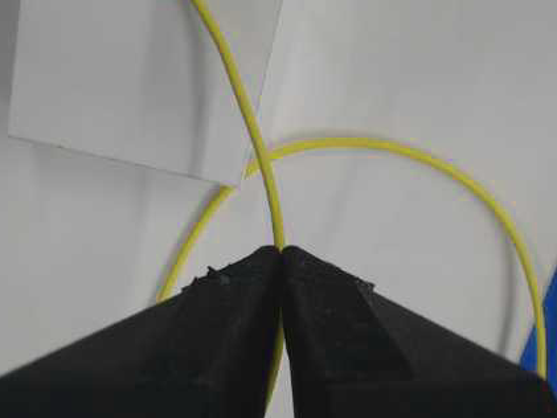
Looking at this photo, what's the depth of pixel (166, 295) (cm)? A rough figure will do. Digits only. 22
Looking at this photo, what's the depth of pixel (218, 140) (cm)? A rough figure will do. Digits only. 19
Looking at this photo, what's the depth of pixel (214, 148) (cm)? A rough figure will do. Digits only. 19
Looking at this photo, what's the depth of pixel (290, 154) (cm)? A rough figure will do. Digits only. 21
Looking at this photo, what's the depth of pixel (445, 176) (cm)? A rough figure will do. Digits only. 21
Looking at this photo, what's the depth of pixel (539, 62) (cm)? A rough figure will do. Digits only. 20
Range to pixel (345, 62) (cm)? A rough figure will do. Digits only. 20
